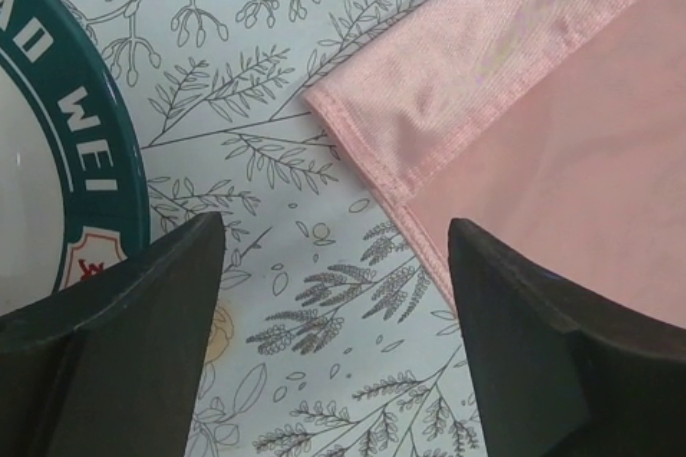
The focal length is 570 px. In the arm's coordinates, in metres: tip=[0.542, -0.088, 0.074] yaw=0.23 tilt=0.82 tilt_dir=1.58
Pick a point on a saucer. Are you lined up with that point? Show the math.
Saucer: at (20, 184)
Spot straight below the gripper: (303, 200)
Error right in the image ≈ -0.088 m
Error up in the image ≈ 0.009 m
Image right, in the arm's axes = (cos(yaw), sin(yaw)) = (cos(0.23), sin(0.23)) = (0.974, 0.228)
Image up, in the arm's axes = (-sin(yaw), cos(yaw)) = (-0.228, 0.974)
Move = error right × image right + error up × image up = -0.088 × (0.974, 0.228) + 0.009 × (-0.228, 0.974) = (-0.088, -0.011) m
Goal = tip + move = (0.542, -0.088) + (-0.088, -0.011) = (0.454, -0.099) m
Distance to move = √((-0.088)² + (-0.011)²) = 0.089 m
Lined up (within 0.02 m)? 0.089 ≥ 0.02, so no
